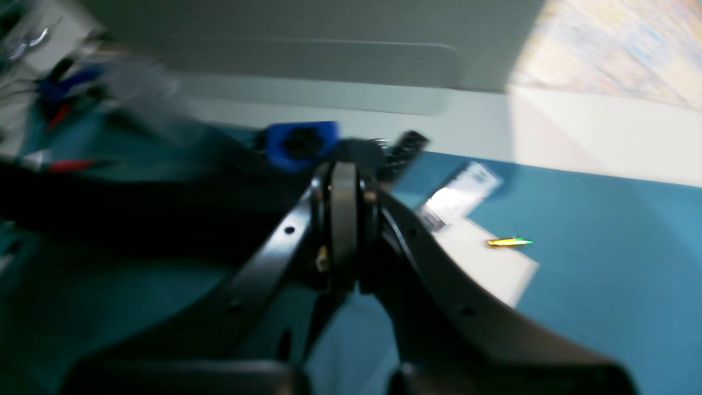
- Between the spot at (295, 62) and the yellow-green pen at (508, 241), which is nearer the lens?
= yellow-green pen at (508, 241)
